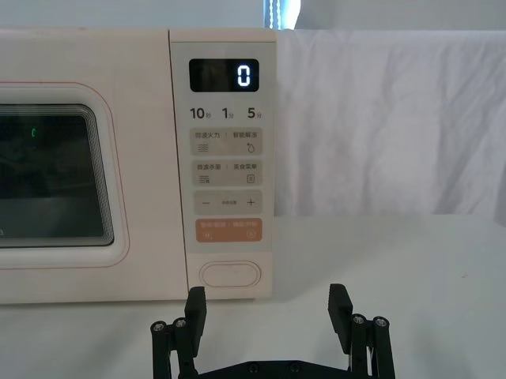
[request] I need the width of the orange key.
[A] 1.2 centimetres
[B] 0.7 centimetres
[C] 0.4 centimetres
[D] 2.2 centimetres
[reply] D
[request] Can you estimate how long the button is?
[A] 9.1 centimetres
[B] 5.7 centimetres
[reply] B
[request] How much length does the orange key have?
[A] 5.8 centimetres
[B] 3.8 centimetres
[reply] A
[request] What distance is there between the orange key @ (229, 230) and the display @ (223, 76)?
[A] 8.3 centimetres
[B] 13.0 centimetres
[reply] B
